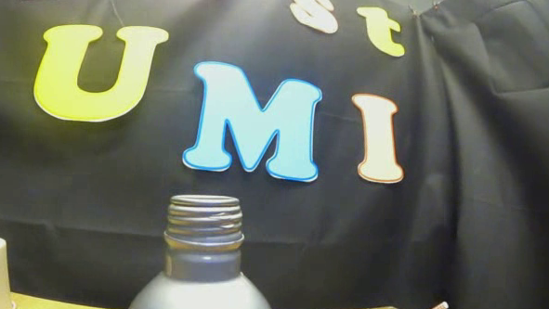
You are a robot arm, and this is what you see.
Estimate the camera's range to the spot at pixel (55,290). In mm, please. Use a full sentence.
The distance between the lens and the spot at pixel (55,290) is 462 mm.
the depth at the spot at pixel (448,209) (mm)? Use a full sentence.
The distance from the camera to the spot at pixel (448,209) is 919 mm.
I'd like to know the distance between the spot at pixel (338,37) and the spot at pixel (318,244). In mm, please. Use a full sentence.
The direct distance between the spot at pixel (338,37) and the spot at pixel (318,244) works out to 709 mm.
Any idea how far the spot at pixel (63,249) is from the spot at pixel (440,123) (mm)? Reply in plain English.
Straight-line distance, the spot at pixel (63,249) to the spot at pixel (440,123): 1232 mm.
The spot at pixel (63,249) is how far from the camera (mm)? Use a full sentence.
The spot at pixel (63,249) lies at roughly 492 mm from the camera.
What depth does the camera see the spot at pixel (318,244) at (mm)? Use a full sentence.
The estimated depth of the spot at pixel (318,244) from the camera is 724 mm.
